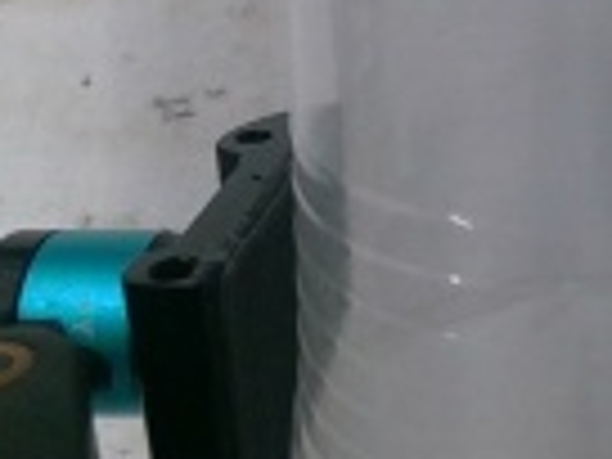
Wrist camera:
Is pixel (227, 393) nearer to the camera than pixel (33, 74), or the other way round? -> pixel (227, 393)
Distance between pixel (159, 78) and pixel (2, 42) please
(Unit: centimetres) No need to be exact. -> 4 centimeters
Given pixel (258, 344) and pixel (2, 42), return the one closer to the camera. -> pixel (258, 344)
